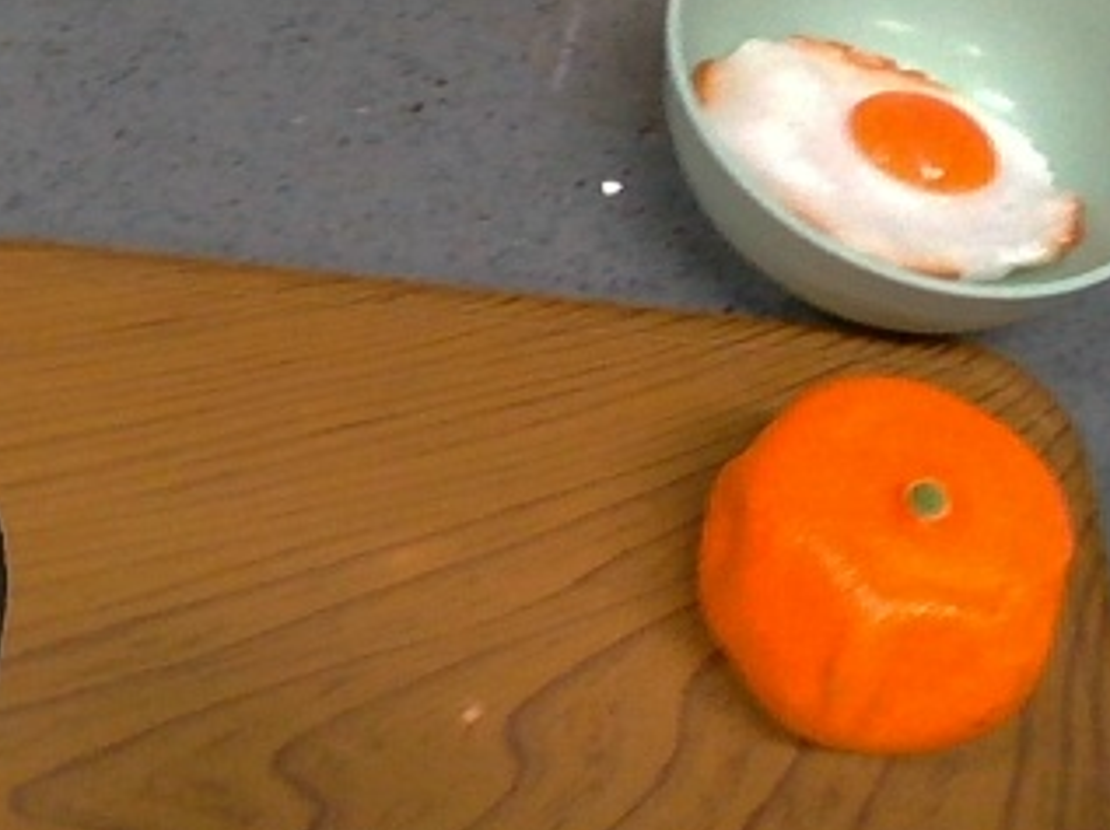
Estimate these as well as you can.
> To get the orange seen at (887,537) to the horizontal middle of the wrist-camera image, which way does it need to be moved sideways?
left
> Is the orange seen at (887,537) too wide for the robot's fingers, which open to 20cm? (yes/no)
No.
